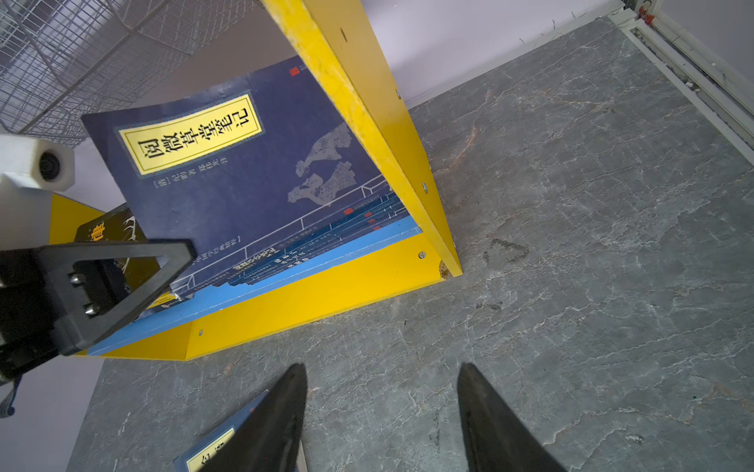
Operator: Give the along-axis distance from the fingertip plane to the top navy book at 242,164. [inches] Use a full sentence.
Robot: The forward offset of the top navy book at 242,164 from the gripper's fingertips along the gripper's pointing direction is 5.7 inches.
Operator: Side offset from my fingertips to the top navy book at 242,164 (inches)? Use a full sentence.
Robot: To line the gripper up with the top navy book at 242,164, it needs to move 4.2 inches left.
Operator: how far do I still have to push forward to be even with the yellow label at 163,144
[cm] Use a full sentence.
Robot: To be level with the yellow label at 163,144, the gripper must still advance 14.2 centimeters.
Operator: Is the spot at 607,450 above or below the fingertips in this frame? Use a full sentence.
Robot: In the frame, the spot at 607,450 is below the fingertips.
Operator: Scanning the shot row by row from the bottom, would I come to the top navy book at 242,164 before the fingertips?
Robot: No.
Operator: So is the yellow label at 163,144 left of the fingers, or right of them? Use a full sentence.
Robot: To grasp the yellow label at 163,144, the jaws have to slide left.
